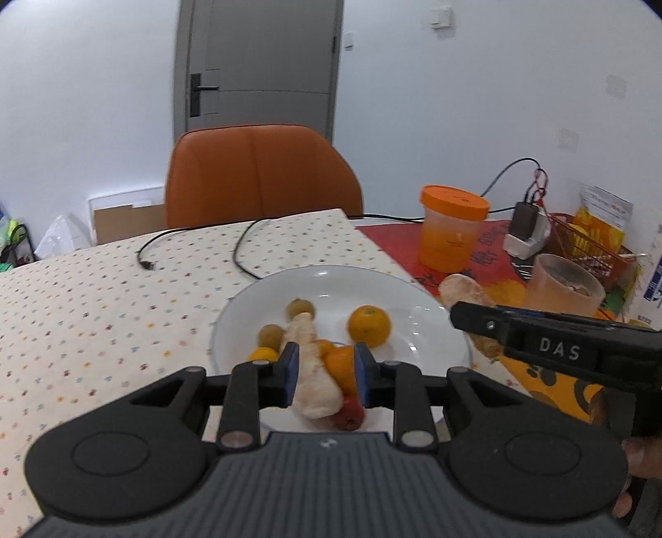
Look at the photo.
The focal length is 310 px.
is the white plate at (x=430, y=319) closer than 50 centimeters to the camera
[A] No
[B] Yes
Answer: [B]
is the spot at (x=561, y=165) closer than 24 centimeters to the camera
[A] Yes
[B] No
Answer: [B]
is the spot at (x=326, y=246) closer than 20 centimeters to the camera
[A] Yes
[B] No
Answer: [B]
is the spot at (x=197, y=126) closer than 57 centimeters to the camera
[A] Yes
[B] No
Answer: [B]
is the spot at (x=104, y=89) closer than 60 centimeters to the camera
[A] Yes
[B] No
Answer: [B]
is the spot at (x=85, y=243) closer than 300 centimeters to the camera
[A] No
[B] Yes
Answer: [B]
